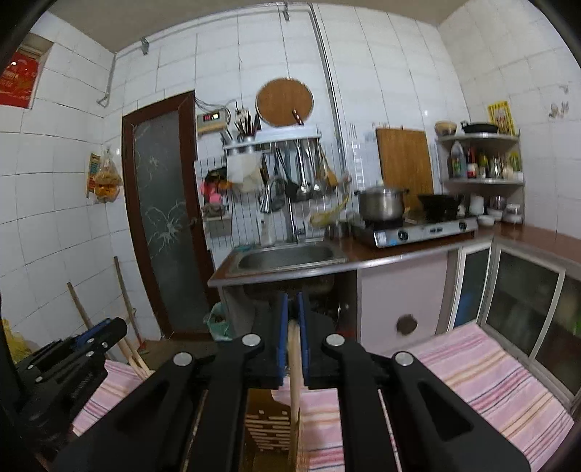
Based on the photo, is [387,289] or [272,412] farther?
[387,289]

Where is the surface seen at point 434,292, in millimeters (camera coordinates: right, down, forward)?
(781, 296, 1019)

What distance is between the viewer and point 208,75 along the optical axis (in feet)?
3.877

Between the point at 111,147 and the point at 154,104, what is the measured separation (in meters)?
0.487

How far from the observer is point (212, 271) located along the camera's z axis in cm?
146.6

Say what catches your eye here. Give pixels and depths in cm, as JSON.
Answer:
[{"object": "holder", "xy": [269, 425], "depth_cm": 16.7}]

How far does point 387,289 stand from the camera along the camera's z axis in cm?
95.9

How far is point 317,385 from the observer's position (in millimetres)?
64

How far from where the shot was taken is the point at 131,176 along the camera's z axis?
1303mm

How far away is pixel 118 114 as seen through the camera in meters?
1.169

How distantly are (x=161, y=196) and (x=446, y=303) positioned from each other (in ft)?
6.406

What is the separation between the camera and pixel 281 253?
1138 mm

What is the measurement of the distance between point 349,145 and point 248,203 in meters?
0.753

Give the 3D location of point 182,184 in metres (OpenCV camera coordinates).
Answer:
(-0.737, -0.364, 1.347)

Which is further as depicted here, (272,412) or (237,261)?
(237,261)

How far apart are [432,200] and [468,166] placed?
23.03 inches

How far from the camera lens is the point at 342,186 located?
52.59 inches

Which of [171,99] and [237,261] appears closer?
[237,261]
